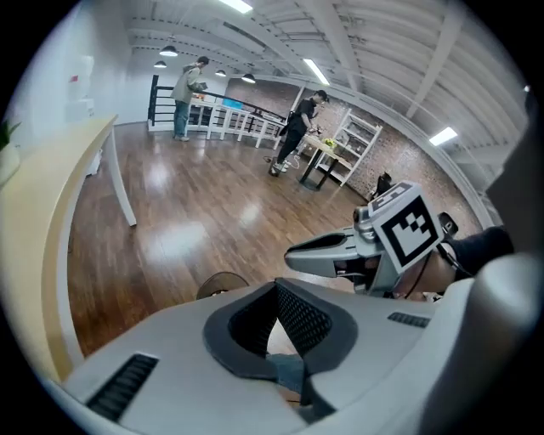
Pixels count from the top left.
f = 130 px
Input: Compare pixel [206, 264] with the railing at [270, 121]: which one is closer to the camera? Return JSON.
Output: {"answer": "pixel [206, 264]"}
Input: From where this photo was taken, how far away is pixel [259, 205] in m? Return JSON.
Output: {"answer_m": 1.41}
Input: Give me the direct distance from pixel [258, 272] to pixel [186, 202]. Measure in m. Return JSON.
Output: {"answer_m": 0.88}
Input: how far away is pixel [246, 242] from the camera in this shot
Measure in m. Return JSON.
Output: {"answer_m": 1.00}
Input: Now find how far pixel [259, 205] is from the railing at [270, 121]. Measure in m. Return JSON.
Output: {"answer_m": 2.44}
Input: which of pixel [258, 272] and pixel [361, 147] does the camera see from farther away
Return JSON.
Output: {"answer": "pixel [361, 147]"}
